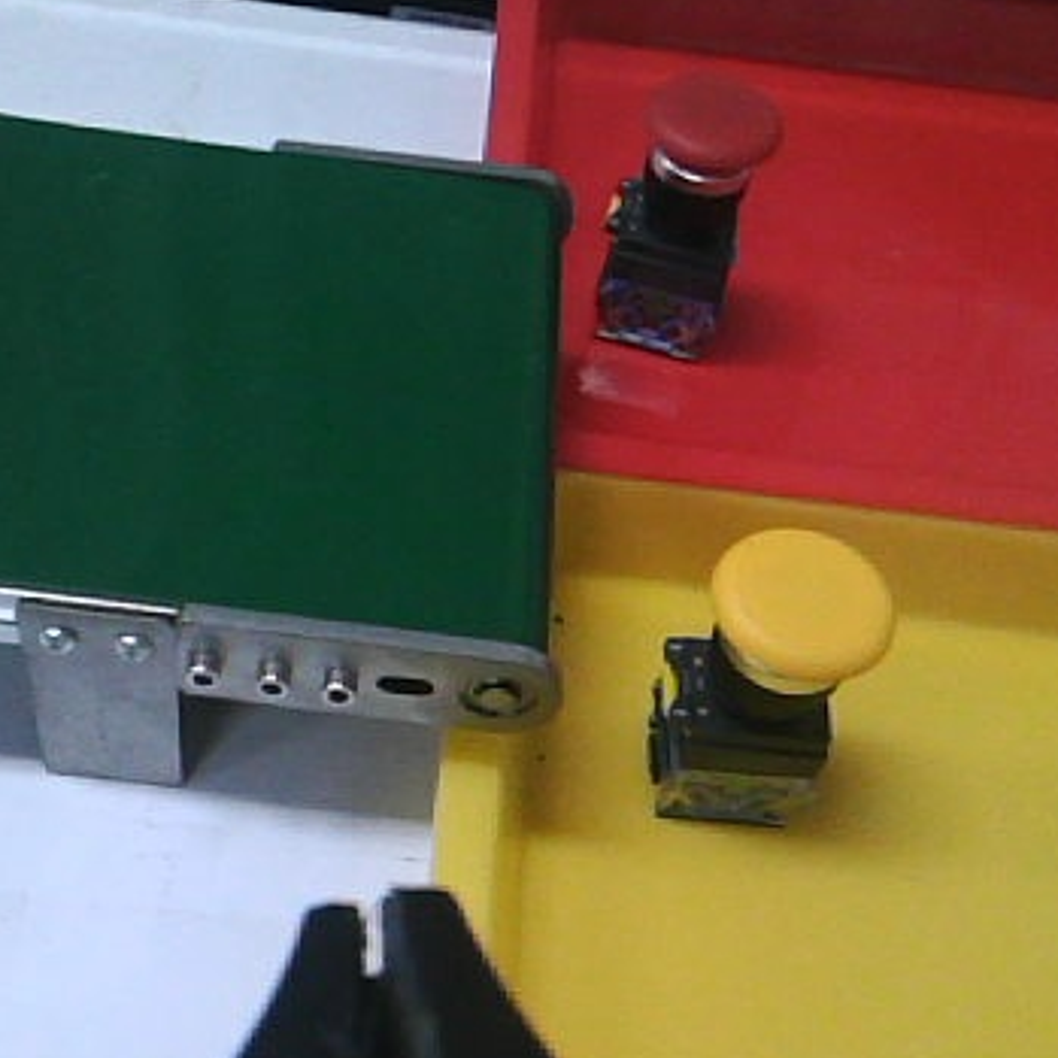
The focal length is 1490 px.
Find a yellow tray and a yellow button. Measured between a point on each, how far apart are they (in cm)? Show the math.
Yellow tray: pixel (977, 1038), depth: about 33.5 cm
Yellow button: pixel (804, 604), depth: about 30.9 cm
Offset across the image: about 10.7 cm
Depth offset = 33.5 - 30.9 = 2.6 cm
Straight-line distance = sqrt(offset across the image^2 + depth offset^2) = sqrt(10.7^2 + 2.6^2) = 11.0 cm
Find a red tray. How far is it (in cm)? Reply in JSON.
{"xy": [1038, 280], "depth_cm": 48.9}
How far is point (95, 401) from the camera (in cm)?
33.8
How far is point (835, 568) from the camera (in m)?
0.315
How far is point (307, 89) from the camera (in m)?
0.526
